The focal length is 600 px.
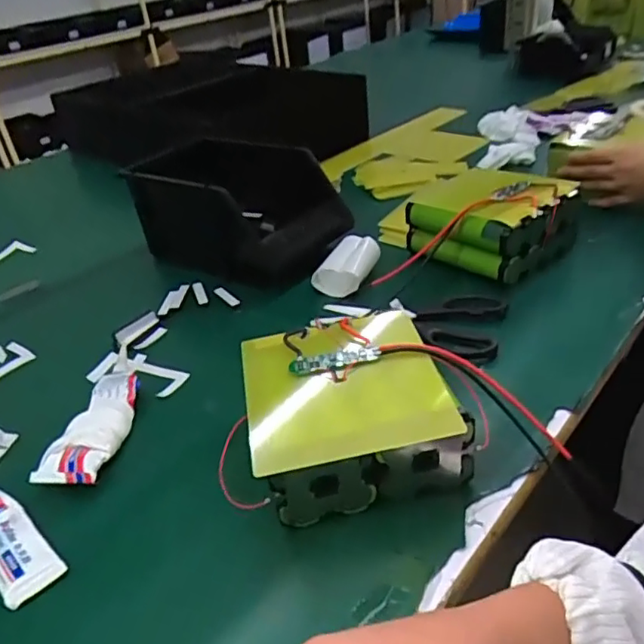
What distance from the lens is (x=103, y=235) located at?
52.17 inches

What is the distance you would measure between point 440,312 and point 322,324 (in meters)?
0.118

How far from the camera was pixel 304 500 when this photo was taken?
39.1 centimetres

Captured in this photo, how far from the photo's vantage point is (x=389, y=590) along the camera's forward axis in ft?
1.154

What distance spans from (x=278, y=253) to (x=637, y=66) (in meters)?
1.027

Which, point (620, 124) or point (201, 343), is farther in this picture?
point (620, 124)

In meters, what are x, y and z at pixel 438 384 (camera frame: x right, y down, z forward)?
(0.080, 0.043, 0.405)

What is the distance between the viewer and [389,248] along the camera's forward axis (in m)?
0.750

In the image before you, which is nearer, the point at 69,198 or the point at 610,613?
the point at 610,613

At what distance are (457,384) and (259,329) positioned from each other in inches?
10.36

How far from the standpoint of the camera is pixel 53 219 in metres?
1.265

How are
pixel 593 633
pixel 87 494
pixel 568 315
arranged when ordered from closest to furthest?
pixel 593 633 < pixel 87 494 < pixel 568 315

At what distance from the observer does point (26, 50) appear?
2.403 meters

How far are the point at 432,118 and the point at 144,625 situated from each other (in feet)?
3.184

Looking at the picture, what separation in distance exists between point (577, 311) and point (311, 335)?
0.305 m

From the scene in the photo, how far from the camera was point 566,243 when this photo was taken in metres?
0.650

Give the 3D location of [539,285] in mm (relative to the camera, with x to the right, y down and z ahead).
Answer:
(230, -39, 628)

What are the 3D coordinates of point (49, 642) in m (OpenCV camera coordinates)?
(-0.165, 0.194, 0.358)

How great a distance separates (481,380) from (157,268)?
0.495 meters

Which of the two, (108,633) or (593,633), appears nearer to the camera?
(593,633)

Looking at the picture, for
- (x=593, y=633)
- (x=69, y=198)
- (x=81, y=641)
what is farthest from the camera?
(x=69, y=198)

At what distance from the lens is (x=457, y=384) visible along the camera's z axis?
1.373 ft

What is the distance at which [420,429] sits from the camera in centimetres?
36.9
